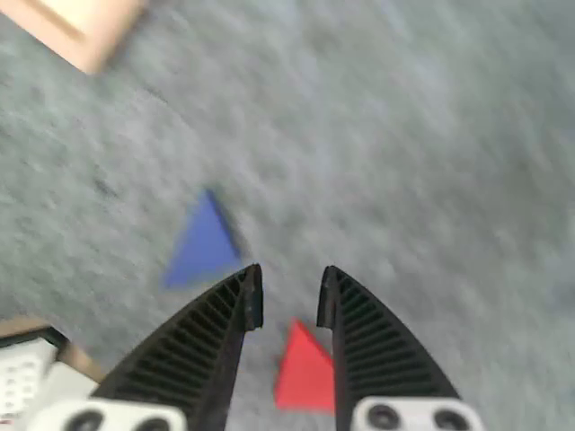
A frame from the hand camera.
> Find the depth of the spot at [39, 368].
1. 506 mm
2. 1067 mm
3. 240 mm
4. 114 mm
3
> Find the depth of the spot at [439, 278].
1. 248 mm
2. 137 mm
1
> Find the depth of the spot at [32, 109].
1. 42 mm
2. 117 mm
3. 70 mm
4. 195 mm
4
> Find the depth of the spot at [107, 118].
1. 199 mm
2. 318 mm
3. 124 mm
1
